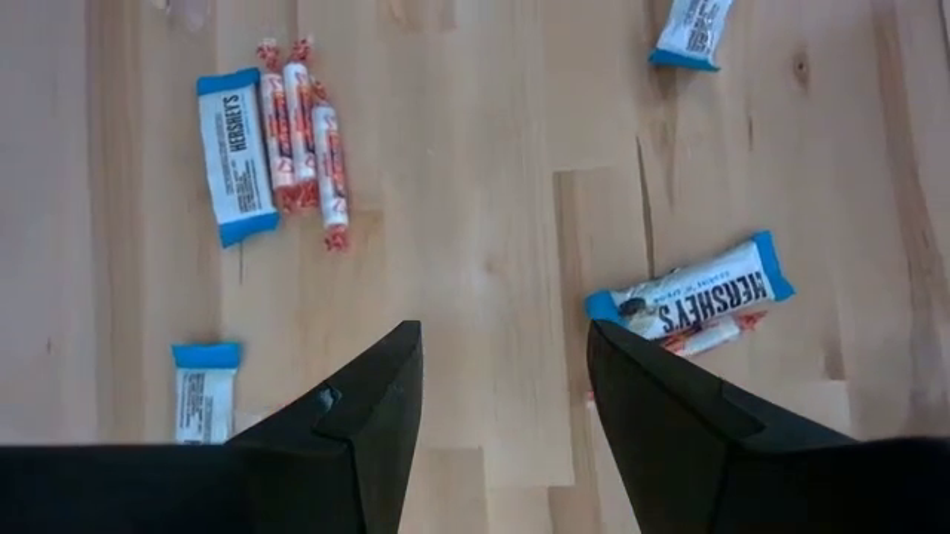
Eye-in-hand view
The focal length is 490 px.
the blue-ended white candy bar near x=235, y=156 ahead of fingertips along the gripper's pointing direction:
6.2 in.
sideways move to the blue-ended white candy bar near x=235, y=156:
Left: 5.2 in.
